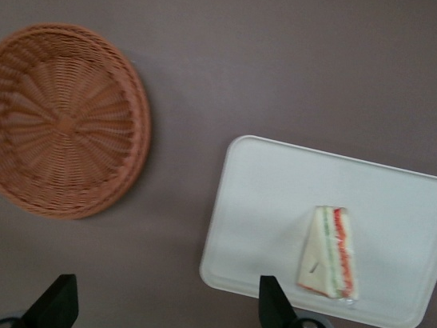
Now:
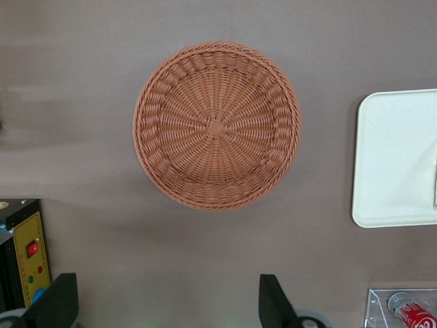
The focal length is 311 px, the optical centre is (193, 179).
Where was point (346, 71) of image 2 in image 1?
[225, 103]
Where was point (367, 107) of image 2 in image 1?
[239, 149]
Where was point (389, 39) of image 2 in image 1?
[277, 81]
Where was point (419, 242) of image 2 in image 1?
hidden
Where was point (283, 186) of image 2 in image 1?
[132, 211]
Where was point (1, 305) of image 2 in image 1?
out of view
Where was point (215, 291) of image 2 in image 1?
hidden
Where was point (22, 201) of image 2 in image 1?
out of view
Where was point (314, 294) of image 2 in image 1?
out of view
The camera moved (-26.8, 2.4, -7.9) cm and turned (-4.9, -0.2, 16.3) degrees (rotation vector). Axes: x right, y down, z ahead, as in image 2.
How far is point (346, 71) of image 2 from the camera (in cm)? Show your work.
Match in image 1: (225, 103)
Lens distortion: small
With the camera's turn undone = (225, 103) rotated by (4.9, 0.2, -16.3) degrees = (200, 68)
Disparity in x = 200 − 346 = -146 px
Pixels from centre = 200 − 193 = 7 px
Depth = (focal length × move right − pixels from centre × move ahead) / disparity = (311 × (-26.8) − 7 × (-7.9)) / (-146) = (-8334.8 − (-55.3)) / (-146) = -8279.5 / (-146) = 56.7 cm
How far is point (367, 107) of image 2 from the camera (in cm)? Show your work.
Match in image 1: (239, 149)
Lens distortion: small
With the camera's turn undone = (239, 149) rotated by (4.9, 0.2, -16.3) degrees = (227, 110)
Disparity in x = 227 − 367 = -140 px
Pixels from centre = 227 − 193 = 34 px
Depth = (focal length × move right − pixels from centre × move ahead) / disparity = (311 × (-26.8) − 34 × (-7.9)) / (-140) = (-8334.8 − (-268.6)) / (-140) = -8066.2 / (-140) = 57.6 cm
